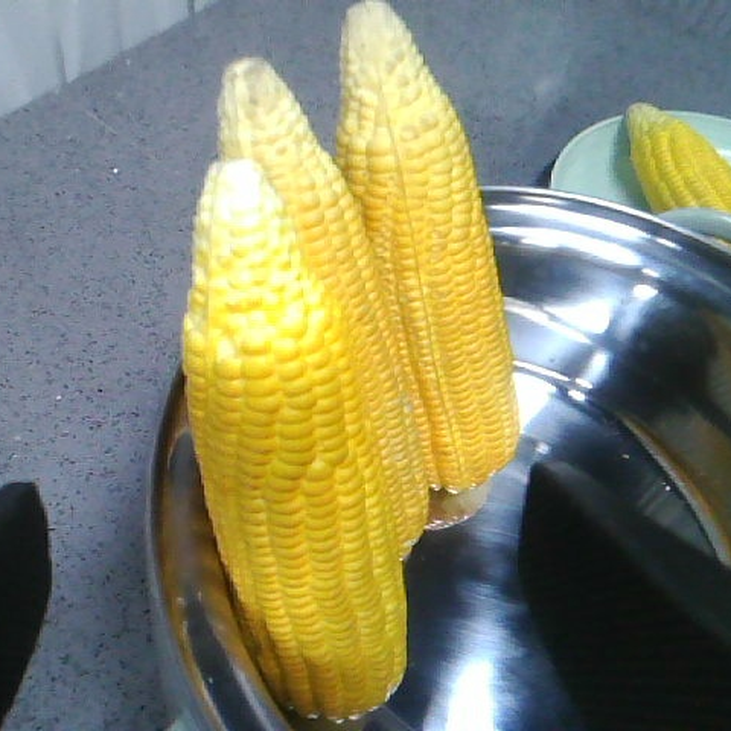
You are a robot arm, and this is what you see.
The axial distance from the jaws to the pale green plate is 16 inches.
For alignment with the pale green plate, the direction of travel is right.
